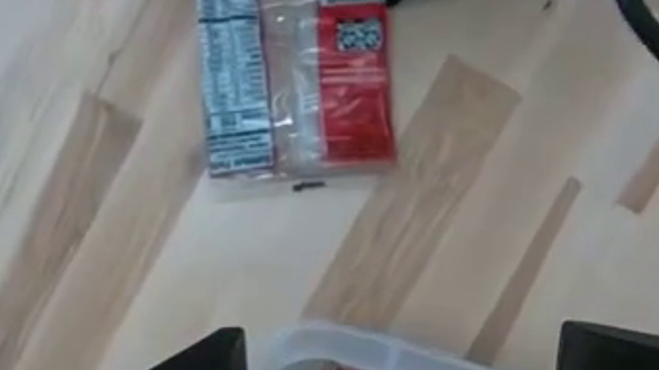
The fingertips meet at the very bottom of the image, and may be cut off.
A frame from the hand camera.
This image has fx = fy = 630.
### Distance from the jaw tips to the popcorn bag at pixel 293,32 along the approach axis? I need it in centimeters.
27.8 cm

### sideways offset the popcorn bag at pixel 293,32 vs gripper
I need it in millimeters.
left 38 mm

